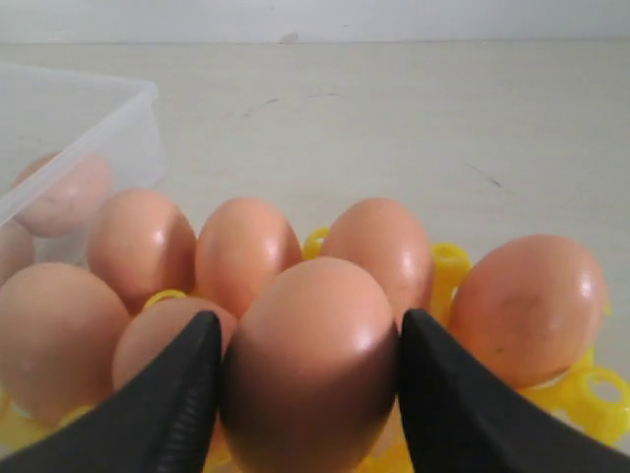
Out of the brown eggs seen at (310, 356) and the spot at pixel (114, 104), the one further from the camera is the spot at pixel (114, 104).
The spot at pixel (64, 406) is at a depth of 14.7 cm.
From the camera's viewpoint, the farther of the spot at pixel (244, 342) and the spot at pixel (394, 146) is the spot at pixel (394, 146).
From the lens, the spot at pixel (569, 72) is about 38.8 cm away.
Along the camera's viewing axis, the spot at pixel (291, 158) is 33.1 cm out.
The z-distance from the camera to the spot at pixel (360, 35) is 47.0 cm.
